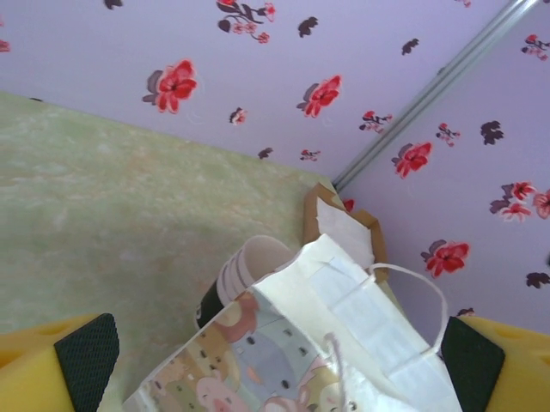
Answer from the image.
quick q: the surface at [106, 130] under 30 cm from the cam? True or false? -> False
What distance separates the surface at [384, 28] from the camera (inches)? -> 27.4
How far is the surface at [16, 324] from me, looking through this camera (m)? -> 0.356
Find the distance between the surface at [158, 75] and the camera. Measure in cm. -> 61.3
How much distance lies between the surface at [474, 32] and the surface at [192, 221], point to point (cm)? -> 77.6
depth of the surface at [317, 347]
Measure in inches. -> 8.4
